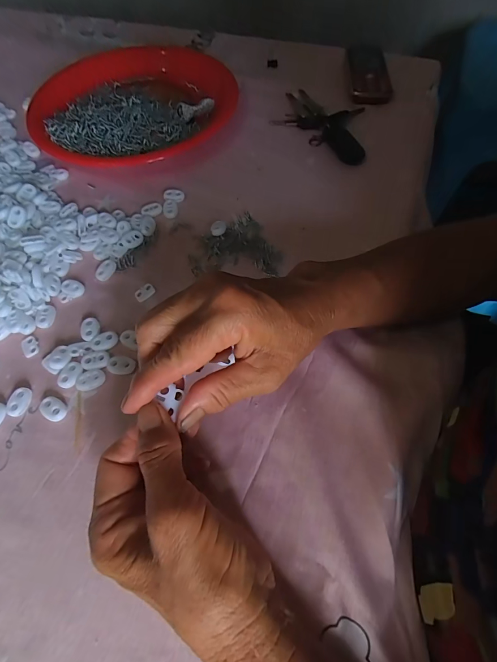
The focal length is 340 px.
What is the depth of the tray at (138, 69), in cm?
44.6
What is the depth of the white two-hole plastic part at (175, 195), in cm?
36.8
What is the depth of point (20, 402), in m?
0.26
